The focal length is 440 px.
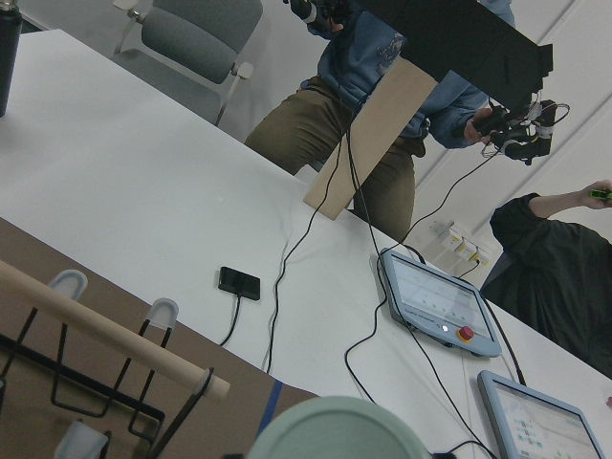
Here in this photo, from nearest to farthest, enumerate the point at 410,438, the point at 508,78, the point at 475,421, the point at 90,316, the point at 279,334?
the point at 410,438 < the point at 90,316 < the point at 279,334 < the point at 475,421 < the point at 508,78

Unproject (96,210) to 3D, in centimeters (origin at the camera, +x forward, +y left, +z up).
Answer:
(71.0, 33.6, 3.3)

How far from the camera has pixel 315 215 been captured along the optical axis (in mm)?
1066

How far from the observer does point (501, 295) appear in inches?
57.61

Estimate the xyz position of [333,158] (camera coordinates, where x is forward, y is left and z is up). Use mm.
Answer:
(1039, -64, 171)

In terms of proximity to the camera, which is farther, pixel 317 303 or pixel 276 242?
pixel 276 242

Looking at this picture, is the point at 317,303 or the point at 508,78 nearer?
the point at 317,303

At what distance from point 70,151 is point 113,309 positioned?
428 mm

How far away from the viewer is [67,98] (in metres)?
0.892

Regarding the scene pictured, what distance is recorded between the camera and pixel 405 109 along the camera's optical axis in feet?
3.102

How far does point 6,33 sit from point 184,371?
0.661 m

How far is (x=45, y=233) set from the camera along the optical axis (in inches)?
24.76

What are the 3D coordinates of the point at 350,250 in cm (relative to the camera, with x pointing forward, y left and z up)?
(103.3, -10.3, -4.4)

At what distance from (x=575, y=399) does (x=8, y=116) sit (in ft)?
4.420

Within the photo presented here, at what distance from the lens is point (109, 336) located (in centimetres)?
26.2

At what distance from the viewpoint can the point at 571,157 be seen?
226.2cm

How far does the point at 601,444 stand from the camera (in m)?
0.978

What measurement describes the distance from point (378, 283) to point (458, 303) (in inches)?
8.77

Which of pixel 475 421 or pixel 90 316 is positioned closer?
pixel 90 316

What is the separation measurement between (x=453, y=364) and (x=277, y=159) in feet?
2.252

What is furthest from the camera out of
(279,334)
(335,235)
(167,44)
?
(167,44)

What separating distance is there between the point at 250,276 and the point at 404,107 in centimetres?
49.2

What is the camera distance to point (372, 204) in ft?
4.206
